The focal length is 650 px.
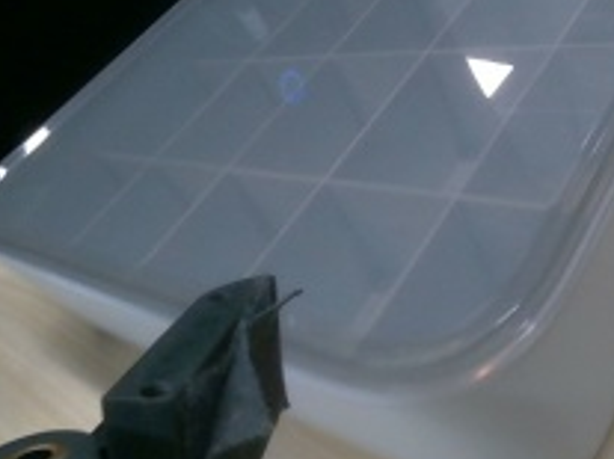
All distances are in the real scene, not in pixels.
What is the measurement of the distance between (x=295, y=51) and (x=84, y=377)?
7.60 inches

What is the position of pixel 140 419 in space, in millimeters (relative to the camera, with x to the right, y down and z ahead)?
(-17, 20, 70)

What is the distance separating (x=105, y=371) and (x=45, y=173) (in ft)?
0.331

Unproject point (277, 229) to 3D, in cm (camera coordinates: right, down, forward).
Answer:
(-0.9, 0.0, 22.1)

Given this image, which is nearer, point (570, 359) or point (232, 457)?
point (232, 457)

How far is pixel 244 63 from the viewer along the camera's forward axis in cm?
33.1

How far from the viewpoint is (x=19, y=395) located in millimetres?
364

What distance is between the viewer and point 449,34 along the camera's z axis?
258 millimetres

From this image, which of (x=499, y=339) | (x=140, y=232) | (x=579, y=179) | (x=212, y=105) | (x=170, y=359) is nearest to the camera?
(x=170, y=359)

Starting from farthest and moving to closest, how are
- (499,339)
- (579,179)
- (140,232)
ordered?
(140,232)
(579,179)
(499,339)

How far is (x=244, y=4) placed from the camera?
385 mm

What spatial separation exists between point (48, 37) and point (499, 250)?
2.368ft

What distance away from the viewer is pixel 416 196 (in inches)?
7.75

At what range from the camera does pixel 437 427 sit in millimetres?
156

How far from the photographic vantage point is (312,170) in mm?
239

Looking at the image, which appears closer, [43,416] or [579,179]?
[579,179]

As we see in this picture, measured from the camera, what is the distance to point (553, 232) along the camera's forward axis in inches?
5.87

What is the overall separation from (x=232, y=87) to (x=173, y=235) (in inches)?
3.92

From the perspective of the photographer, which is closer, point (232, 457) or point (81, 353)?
point (232, 457)

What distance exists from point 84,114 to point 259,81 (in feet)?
0.376

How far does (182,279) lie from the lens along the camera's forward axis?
0.225 metres

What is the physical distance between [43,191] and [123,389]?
276 millimetres

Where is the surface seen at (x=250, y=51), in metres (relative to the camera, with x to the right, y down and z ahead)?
(-0.026, -0.088, 0.338)
